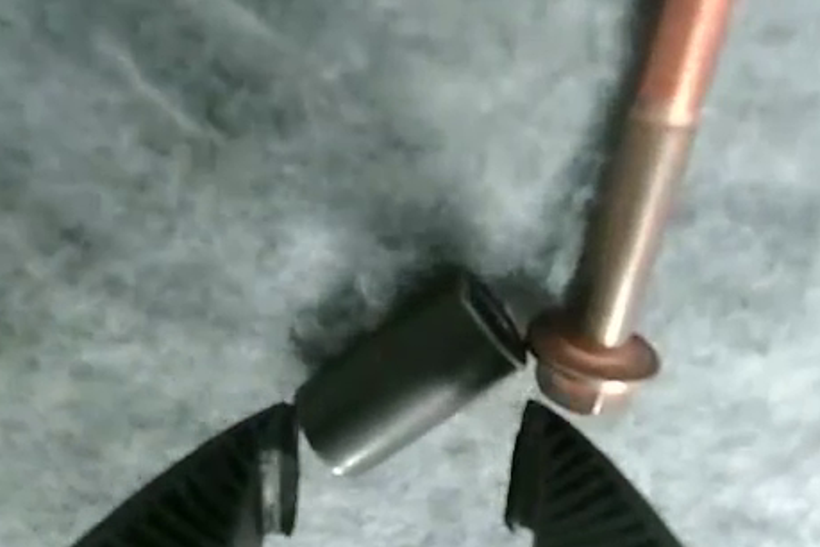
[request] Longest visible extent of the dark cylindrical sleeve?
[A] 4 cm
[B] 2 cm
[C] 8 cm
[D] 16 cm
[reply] [A] 4 cm
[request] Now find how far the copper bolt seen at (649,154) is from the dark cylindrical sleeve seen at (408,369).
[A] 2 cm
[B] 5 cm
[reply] [B] 5 cm
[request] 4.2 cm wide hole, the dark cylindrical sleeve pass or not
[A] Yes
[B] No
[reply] [A] Yes
